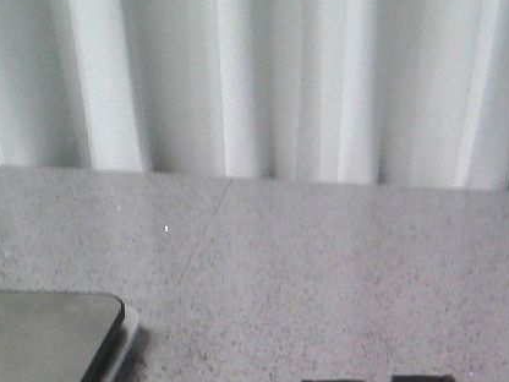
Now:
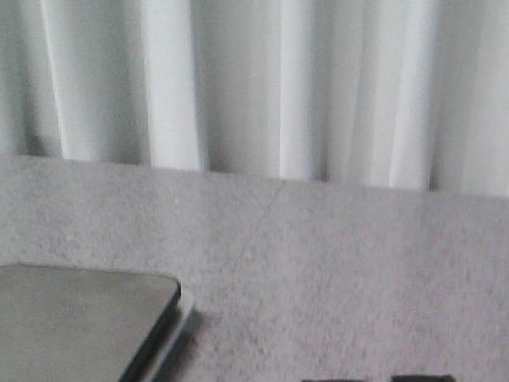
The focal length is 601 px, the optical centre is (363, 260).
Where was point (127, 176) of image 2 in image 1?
[67, 181]
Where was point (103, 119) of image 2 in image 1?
[37, 121]
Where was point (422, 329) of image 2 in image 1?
[372, 335]
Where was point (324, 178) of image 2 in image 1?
[272, 175]
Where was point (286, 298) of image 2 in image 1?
[236, 308]
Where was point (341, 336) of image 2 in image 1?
[292, 346]
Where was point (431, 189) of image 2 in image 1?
[379, 183]
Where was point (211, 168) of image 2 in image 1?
[154, 169]
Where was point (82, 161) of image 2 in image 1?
[18, 166]
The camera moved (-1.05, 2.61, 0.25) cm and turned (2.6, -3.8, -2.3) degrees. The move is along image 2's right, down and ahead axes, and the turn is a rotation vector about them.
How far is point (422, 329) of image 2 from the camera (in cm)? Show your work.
Same point in image 1: (372, 335)
Lens distortion: small
Corrected for the turn = (372, 335) rotated by (-2.6, 3.8, 2.3) degrees = (409, 364)
Parallax in y = 364 - 329 = 35 px
Pixels from centre = 364 - 260 = 104 px
Depth = (focal length * move down - pixels from centre * move ahead) / parallax = (601 * 2.61 - 104 * 0.25) / 35 = (1568.61 - 26) / 35 = 1542.61 / 35 = 44.1 cm
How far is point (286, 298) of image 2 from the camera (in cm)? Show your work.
Same point in image 1: (236, 308)
Lens distortion: small
Corrected for the turn = (236, 308) rotated by (-2.6, 3.8, 2.3) degrees = (274, 331)
Parallax in y = 331 - 298 = 33 px
Pixels from centre = 331 - 260 = 71 px
Depth = (focal length * move down - pixels from centre * move ahead) / parallax = (601 * 2.61 - 71 * 0.25) / 33 = (1568.61 - 17.75) / 33 = 1550.86 / 33 = 47.0 cm
